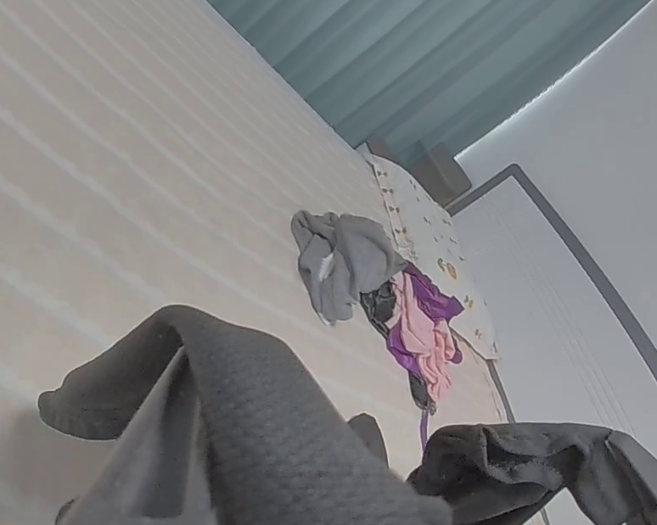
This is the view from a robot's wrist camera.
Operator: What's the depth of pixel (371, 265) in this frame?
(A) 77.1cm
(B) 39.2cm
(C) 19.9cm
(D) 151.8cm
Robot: A
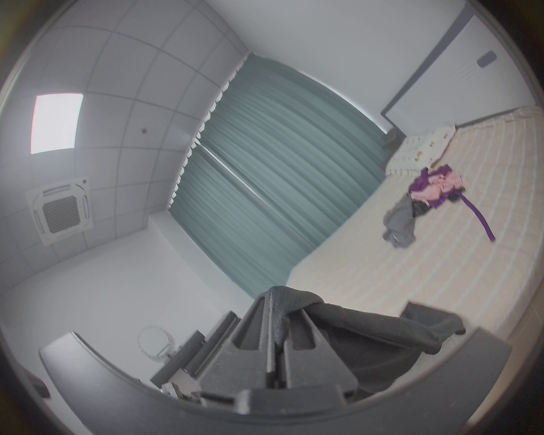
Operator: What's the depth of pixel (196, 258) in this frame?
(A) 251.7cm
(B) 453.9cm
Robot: A
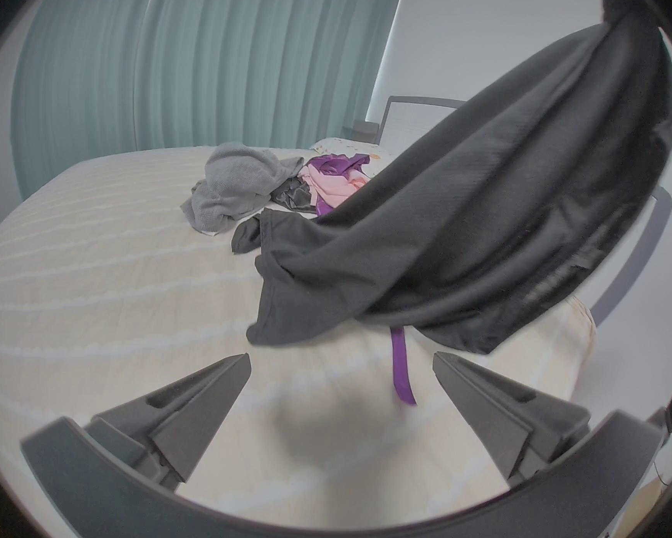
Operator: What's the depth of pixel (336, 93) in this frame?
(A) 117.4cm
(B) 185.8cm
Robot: A
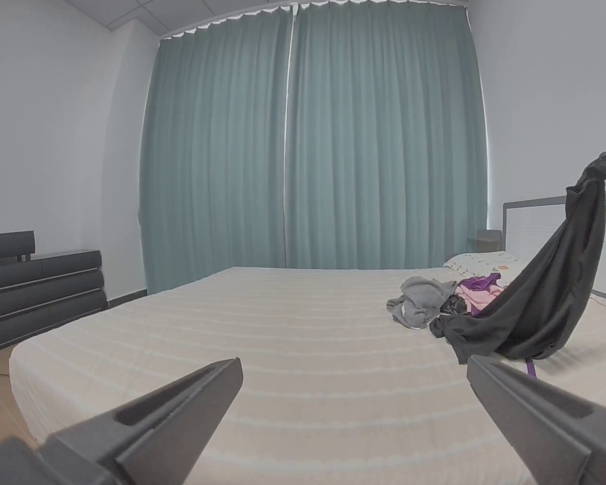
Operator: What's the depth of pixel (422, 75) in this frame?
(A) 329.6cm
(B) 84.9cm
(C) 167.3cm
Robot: C
